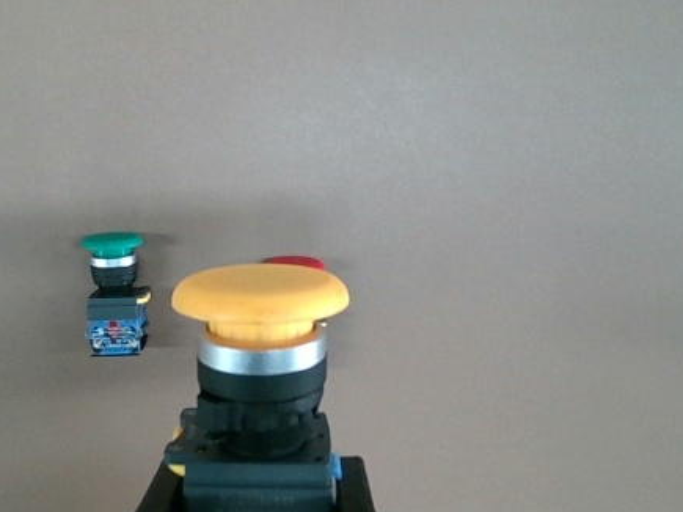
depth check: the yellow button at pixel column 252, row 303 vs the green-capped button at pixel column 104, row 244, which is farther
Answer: The green-capped button
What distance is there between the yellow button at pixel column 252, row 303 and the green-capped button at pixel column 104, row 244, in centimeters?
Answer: 27.8 cm
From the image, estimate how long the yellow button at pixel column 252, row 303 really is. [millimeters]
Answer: 40 mm
